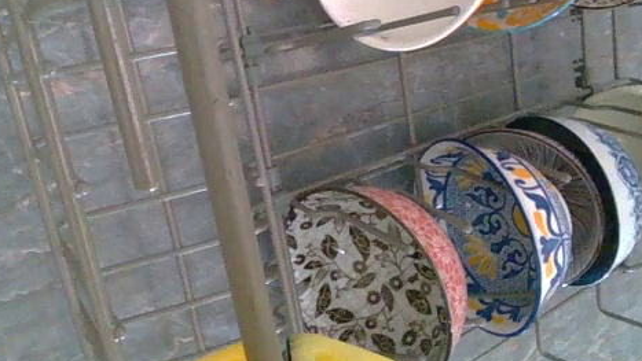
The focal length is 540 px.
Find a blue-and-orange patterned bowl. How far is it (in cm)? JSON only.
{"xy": [510, 229], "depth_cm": 29.8}
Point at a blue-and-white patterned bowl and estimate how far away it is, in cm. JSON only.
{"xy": [615, 175], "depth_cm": 32.7}
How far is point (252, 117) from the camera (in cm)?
33.4
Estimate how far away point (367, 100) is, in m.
0.38
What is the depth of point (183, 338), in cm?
32.3
